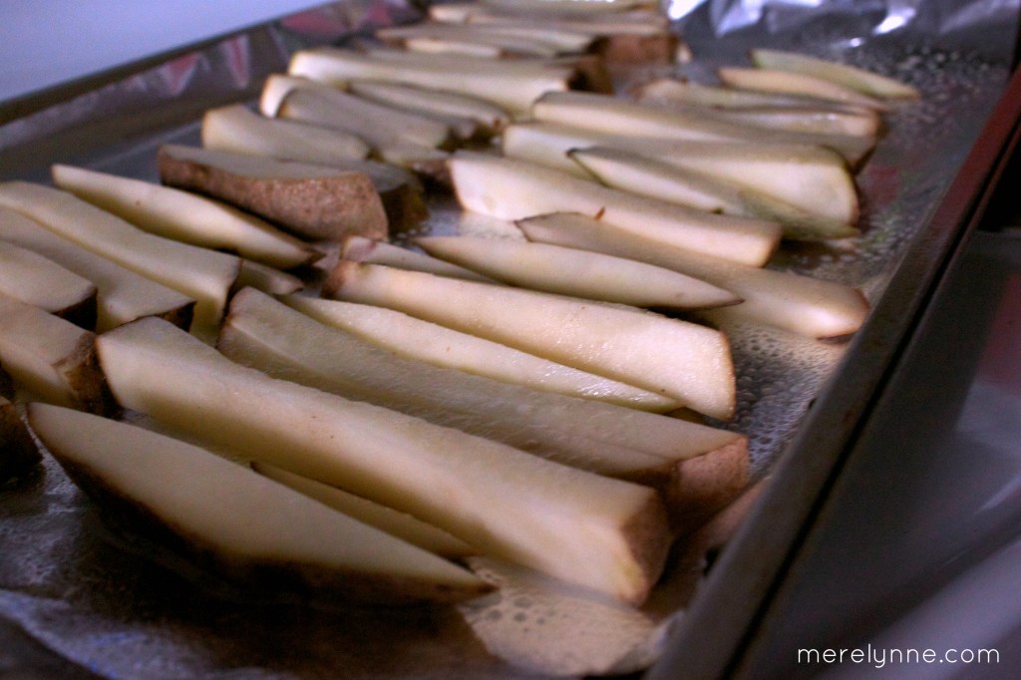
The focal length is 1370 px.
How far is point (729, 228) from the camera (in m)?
0.288
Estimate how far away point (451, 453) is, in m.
0.214
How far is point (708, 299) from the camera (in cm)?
26.3
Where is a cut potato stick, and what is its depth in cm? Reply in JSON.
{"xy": [400, 463], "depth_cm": 21.5}
